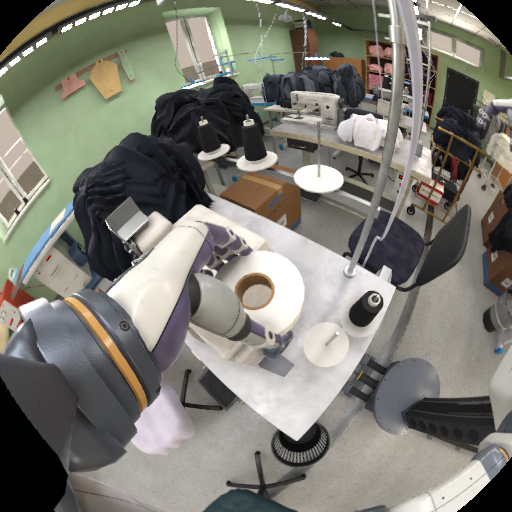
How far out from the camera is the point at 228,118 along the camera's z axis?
39.65 inches

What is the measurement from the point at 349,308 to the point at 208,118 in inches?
47.00

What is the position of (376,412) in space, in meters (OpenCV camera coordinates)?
(0.612, 0.795, 0.634)

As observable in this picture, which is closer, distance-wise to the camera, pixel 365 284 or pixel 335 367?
pixel 335 367

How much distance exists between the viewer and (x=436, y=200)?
125.9 cm

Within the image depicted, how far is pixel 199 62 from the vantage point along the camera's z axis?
2.032 metres

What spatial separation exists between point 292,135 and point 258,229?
93.6 centimetres

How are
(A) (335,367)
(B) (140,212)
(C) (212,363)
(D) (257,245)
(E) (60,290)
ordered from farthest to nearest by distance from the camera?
(E) (60,290) > (C) (212,363) > (A) (335,367) > (B) (140,212) > (D) (257,245)

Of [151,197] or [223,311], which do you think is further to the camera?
[151,197]

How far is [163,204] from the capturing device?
647mm

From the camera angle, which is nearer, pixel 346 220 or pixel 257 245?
pixel 257 245

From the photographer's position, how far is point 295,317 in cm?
16.6

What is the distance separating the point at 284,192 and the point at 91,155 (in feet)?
7.865

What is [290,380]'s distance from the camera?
17.43 inches

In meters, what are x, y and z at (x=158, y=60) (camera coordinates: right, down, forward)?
(-1.303, -2.613, 1.435)

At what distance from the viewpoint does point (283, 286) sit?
7.26 inches

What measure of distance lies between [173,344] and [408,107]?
3775 mm

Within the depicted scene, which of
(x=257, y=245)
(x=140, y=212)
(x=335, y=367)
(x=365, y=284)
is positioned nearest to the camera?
(x=257, y=245)

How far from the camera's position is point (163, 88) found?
178.0cm

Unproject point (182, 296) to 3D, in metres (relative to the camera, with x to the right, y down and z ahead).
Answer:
(-0.033, 0.018, 0.083)

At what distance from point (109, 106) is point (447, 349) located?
163.12 inches

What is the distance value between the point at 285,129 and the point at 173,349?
1.595 metres

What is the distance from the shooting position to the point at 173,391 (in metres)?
0.705
